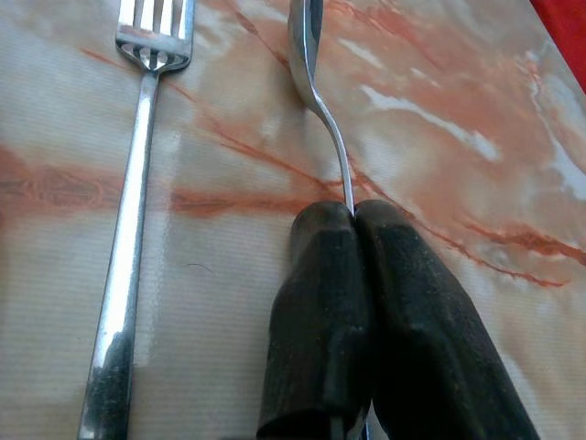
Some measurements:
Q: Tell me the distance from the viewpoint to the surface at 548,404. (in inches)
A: It's 4.4 inches away.
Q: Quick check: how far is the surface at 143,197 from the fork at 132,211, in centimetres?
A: My estimate is 0.5 centimetres.
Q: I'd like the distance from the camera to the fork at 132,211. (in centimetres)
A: The fork at 132,211 sits about 8.7 centimetres away.
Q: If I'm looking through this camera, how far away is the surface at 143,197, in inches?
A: 3.5 inches or so.
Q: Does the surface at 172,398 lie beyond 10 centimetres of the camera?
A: nope
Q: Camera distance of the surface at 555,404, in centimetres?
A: About 11.3 centimetres.
